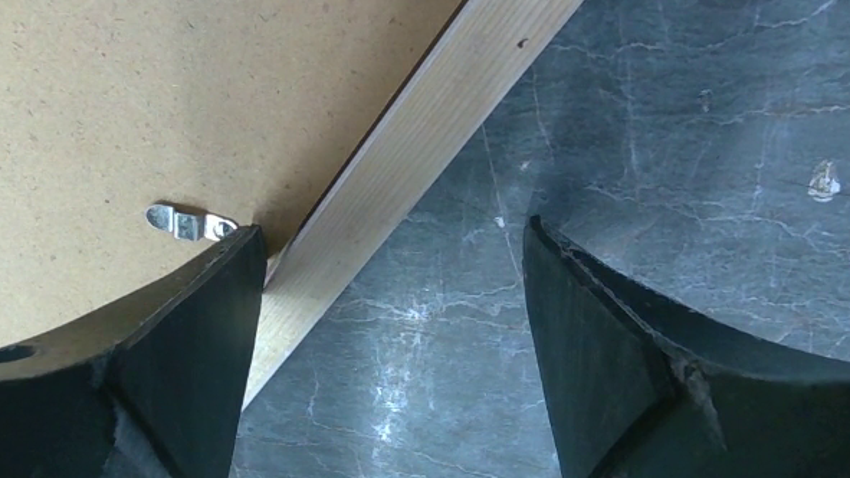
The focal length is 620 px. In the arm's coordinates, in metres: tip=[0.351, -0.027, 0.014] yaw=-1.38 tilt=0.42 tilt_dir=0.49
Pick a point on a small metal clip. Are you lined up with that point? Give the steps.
Small metal clip: pixel (193, 225)
Where the gripper would land: (397, 218)
Gap right in the image ≈ -0.049 m
Gap up in the image ≈ 0.000 m
Image right, in the arm's axes = (cos(yaw), sin(yaw)) = (cos(-1.38), sin(-1.38)) = (0.190, -0.982)
Image up, in the arm's axes = (-sin(yaw), cos(yaw)) = (0.982, 0.190)
Move = gap right × image right + gap up × image up = -0.049 × (0.190, -0.982) + 0.000 × (0.982, 0.190) = (-0.009, 0.048) m
Goal = tip + move = (0.351, -0.027) + (-0.009, 0.048) = (0.342, 0.021) m
Distance to move = √((-0.009)² + 0.048²) = 0.049 m
Lined up (within 0.02 m)? 0.049 ≥ 0.02, so no
